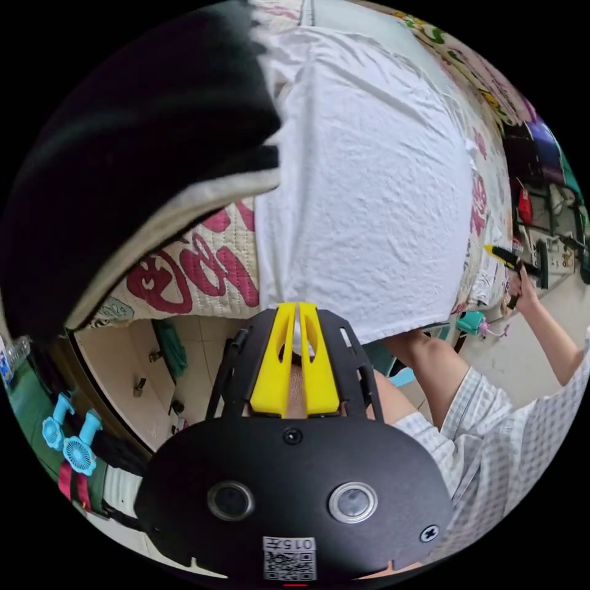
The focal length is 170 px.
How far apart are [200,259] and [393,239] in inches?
11.12

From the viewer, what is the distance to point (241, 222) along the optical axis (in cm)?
18.6

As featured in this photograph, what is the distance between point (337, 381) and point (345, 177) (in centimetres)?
23.6

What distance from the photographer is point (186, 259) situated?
0.599 feet

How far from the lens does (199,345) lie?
702 millimetres

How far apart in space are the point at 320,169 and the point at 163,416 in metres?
0.842

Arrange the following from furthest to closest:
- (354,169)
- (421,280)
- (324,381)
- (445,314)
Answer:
(445,314) → (421,280) → (354,169) → (324,381)

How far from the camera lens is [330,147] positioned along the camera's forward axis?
0.168m

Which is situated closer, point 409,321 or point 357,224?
point 357,224

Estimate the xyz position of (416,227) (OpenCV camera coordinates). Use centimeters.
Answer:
(21.5, -13.1, 24.5)

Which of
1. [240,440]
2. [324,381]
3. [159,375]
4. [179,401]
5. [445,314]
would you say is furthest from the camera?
[179,401]

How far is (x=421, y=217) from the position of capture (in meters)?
0.240

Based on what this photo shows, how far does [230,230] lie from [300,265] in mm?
99

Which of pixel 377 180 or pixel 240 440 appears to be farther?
pixel 377 180

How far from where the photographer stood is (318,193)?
19.3cm

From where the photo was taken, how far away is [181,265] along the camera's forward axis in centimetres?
18.3

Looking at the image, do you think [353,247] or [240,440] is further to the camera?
[353,247]

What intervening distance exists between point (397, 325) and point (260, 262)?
295mm

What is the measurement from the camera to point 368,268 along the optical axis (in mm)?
250

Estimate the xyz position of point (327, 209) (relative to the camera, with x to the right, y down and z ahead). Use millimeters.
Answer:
(41, -119, 203)

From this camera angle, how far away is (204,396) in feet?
2.656

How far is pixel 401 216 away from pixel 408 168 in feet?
0.302

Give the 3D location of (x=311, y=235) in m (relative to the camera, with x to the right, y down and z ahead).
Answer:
(0.019, -0.084, 0.213)
